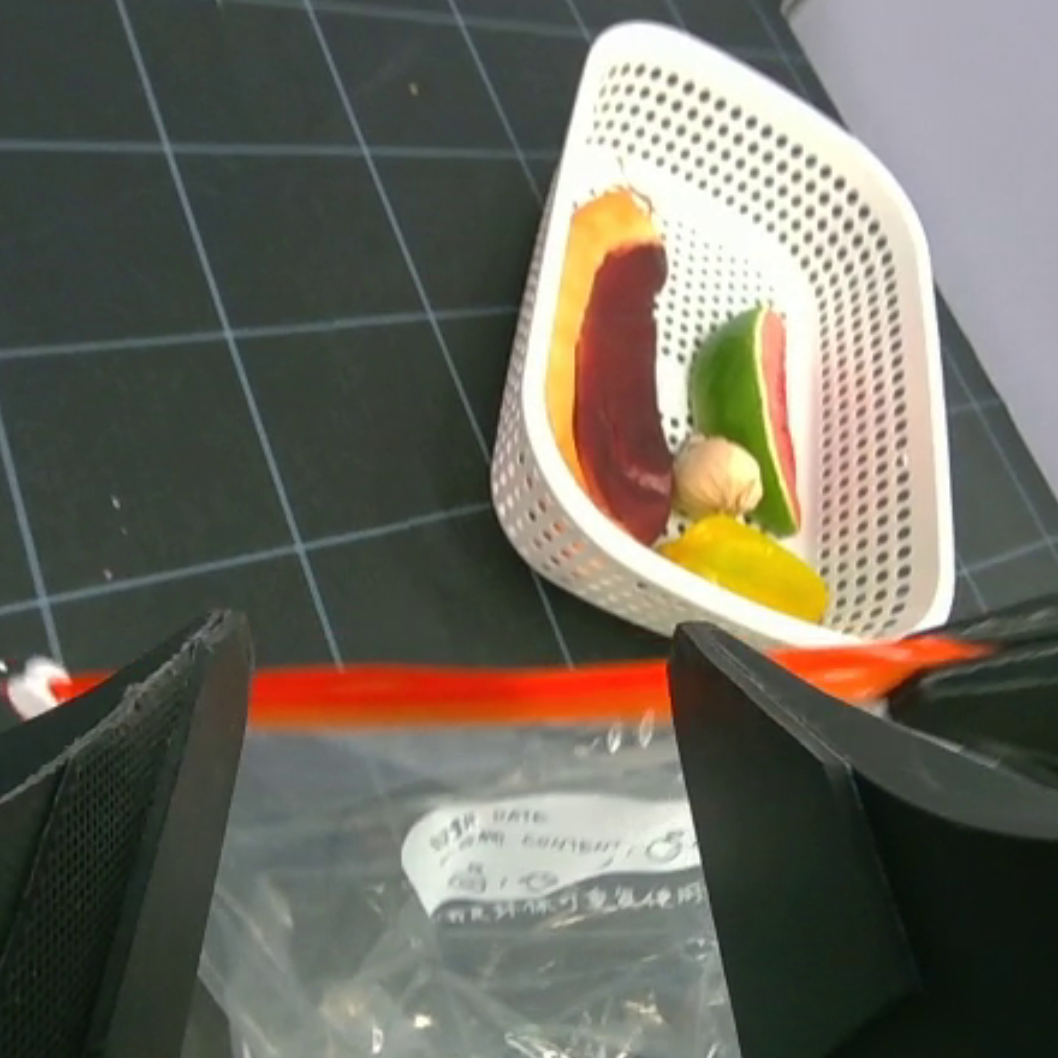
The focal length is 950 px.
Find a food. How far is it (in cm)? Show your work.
Pixel: (722, 549)
Edge pixels: (686, 533), (825, 598)
Span in the image = sqrt((825 - 686)^2 + (598 - 533)^2) = 153 px
Physical span ≈ 7.7 cm
Depth = focal length * physical span / span in the image = 950 * 7.7 / 153 = 47.8 cm
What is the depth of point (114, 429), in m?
0.390
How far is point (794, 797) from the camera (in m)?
0.094
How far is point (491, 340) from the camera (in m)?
0.499
